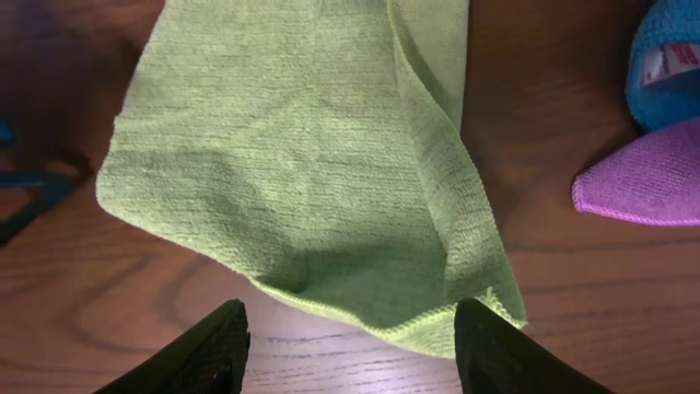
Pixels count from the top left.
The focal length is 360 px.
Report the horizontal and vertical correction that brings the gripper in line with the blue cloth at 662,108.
0.169 metres to the right and 0.035 metres up.
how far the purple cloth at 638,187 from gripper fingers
0.181 metres.
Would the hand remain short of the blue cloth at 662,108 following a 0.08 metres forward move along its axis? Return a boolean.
True
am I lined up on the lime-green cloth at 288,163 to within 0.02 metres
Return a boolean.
False
